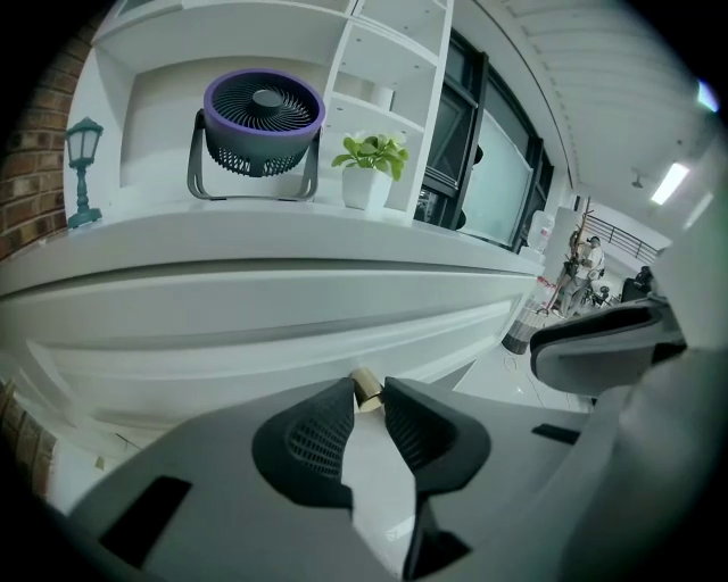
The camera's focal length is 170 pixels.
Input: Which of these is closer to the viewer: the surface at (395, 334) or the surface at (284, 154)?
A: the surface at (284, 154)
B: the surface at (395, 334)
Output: B: the surface at (395, 334)
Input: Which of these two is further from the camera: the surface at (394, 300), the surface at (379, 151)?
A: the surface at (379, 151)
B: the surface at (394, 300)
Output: A: the surface at (379, 151)
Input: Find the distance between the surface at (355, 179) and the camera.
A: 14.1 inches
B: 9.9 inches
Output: B: 9.9 inches
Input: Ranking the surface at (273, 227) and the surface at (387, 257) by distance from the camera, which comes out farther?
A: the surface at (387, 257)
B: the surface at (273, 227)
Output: A: the surface at (387, 257)
